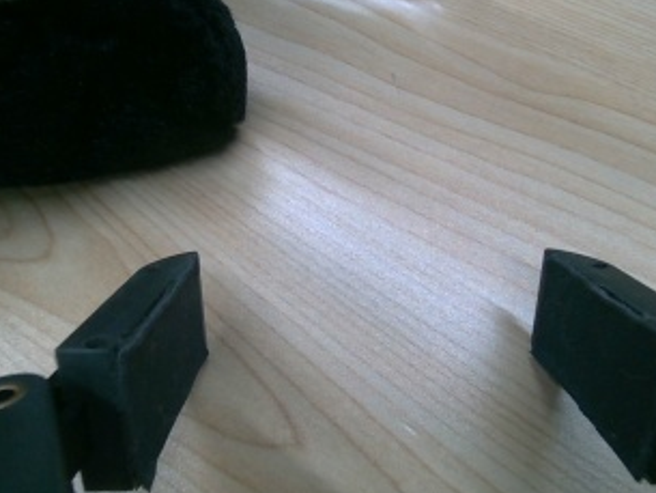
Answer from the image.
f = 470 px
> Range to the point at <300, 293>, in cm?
Approximately 11.0cm
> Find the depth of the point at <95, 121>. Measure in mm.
Approximately 110mm
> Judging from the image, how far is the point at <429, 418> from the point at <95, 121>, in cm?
Approximately 10.1cm
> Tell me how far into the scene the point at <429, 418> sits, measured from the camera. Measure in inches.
Approximately 3.8in
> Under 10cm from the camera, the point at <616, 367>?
Yes
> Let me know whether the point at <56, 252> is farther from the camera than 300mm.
No
